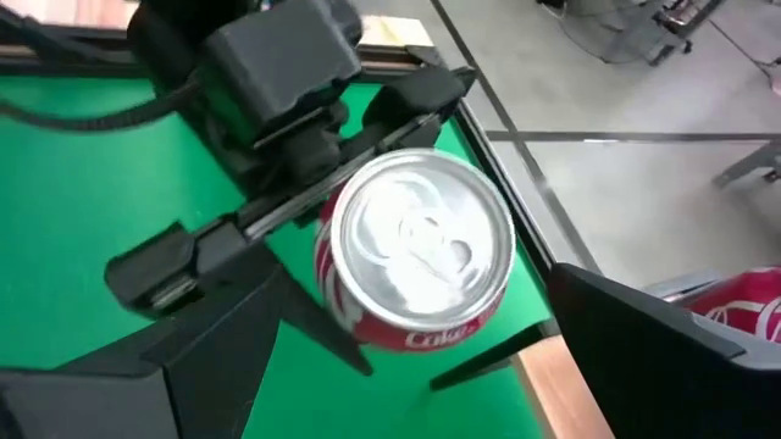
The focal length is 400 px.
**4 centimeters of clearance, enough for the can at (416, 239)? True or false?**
False

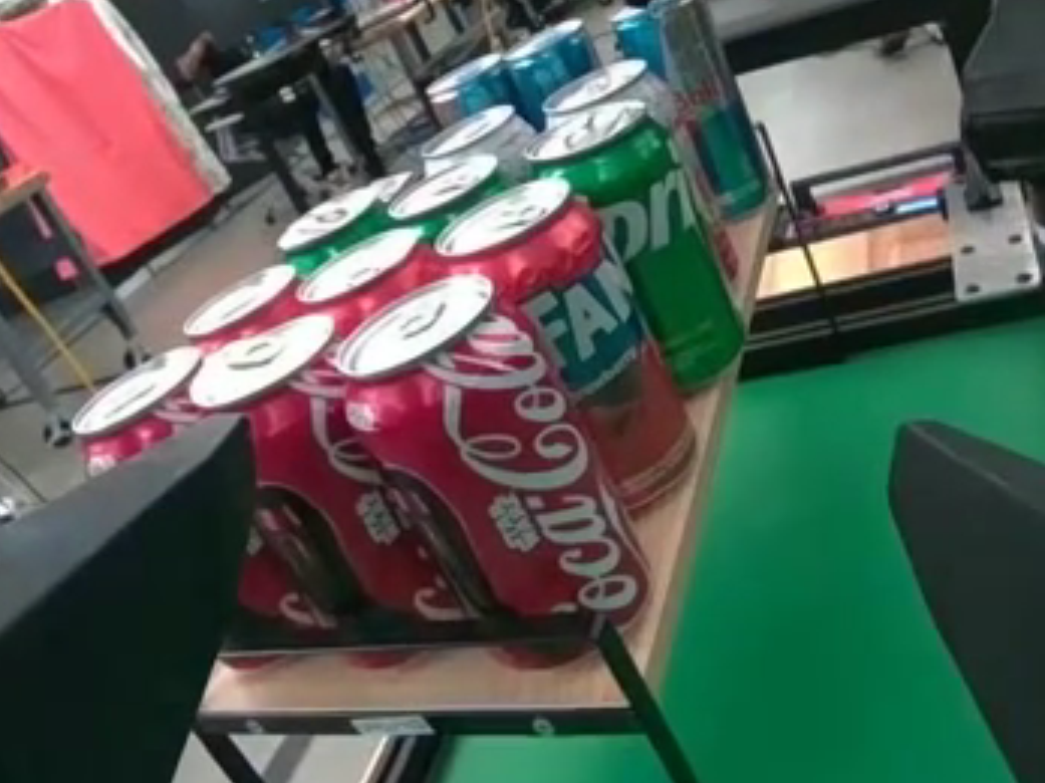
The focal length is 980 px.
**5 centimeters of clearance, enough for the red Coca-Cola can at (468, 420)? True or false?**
False

